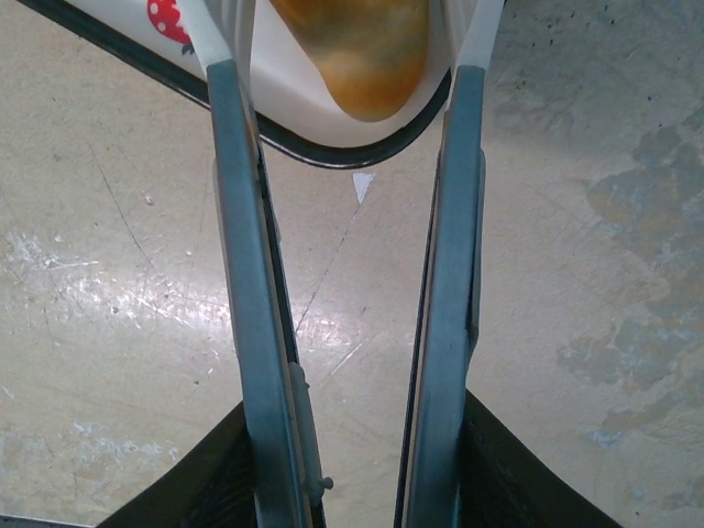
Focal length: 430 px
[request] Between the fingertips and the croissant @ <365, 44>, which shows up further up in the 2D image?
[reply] the croissant @ <365, 44>
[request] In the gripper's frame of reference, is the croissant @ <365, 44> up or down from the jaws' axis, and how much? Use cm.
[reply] 7.1 cm up
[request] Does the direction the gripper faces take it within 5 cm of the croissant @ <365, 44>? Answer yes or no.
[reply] no
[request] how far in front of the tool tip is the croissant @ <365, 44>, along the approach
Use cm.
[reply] 9.3 cm
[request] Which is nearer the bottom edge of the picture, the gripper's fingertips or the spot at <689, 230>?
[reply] the gripper's fingertips
